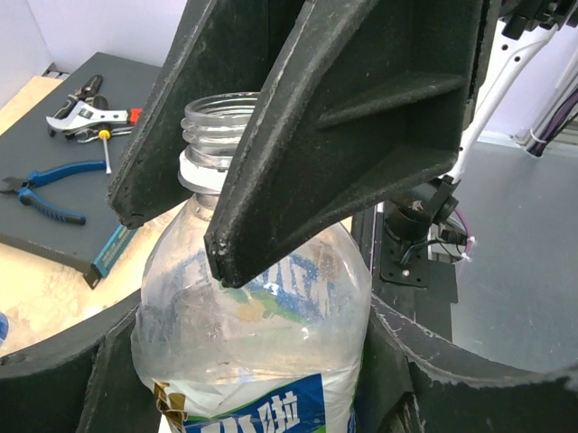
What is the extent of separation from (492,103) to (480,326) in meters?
0.30

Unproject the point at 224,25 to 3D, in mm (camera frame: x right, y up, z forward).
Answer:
(-17, 50, 101)

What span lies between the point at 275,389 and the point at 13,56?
92.8 cm

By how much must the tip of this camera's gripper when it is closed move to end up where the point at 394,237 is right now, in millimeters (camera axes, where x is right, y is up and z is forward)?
(173, -8, 460)

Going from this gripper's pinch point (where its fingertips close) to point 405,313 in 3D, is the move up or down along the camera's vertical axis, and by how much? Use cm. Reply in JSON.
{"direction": "down", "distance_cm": 11.0}

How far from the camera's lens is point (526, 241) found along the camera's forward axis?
63.4 cm

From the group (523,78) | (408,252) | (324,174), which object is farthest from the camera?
(523,78)

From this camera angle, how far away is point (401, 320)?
0.10 metres

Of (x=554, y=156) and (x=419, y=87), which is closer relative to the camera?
(x=419, y=87)

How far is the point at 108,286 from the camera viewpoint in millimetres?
539

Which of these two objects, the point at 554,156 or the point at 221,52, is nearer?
the point at 221,52

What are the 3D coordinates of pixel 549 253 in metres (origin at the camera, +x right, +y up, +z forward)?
(0.414, -0.060, 0.623)

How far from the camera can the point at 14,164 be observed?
0.60 metres

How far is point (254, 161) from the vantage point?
0.07m

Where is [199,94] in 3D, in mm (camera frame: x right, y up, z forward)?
(-23, 32, 101)

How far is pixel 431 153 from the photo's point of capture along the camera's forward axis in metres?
0.11

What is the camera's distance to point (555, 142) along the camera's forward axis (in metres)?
0.79

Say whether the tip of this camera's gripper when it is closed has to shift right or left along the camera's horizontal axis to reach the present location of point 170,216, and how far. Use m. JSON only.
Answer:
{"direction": "left", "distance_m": 0.173}

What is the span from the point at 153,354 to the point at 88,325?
1.8 cm

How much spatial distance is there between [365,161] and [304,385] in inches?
2.22

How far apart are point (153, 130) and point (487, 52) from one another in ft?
0.33

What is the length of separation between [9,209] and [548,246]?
829mm

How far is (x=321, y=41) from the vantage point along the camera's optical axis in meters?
0.08

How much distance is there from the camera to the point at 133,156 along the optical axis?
3.63 inches

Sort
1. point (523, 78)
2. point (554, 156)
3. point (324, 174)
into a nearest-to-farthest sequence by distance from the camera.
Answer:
1. point (324, 174)
2. point (523, 78)
3. point (554, 156)

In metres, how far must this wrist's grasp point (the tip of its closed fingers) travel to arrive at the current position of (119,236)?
0.47
